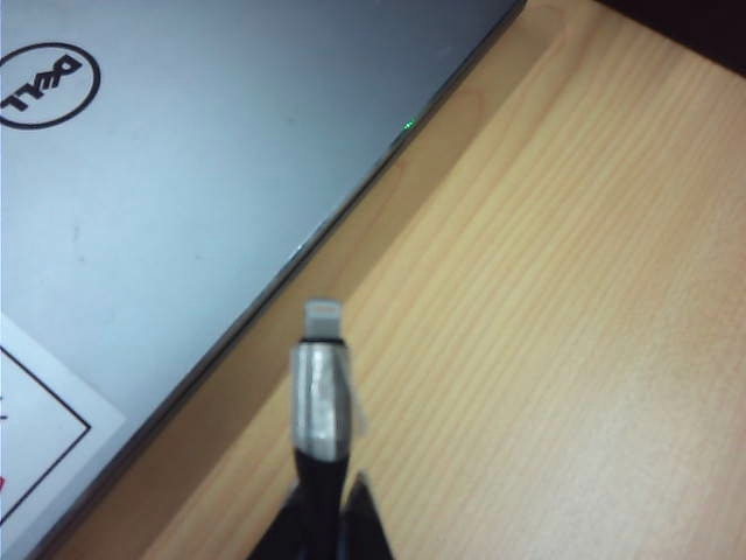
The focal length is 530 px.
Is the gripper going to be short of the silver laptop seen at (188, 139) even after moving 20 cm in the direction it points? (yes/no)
no
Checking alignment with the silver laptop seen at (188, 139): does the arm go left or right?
left
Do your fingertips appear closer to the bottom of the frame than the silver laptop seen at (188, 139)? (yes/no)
yes
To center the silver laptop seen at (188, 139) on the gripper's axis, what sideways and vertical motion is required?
left by 5.8 cm, up by 3.4 cm
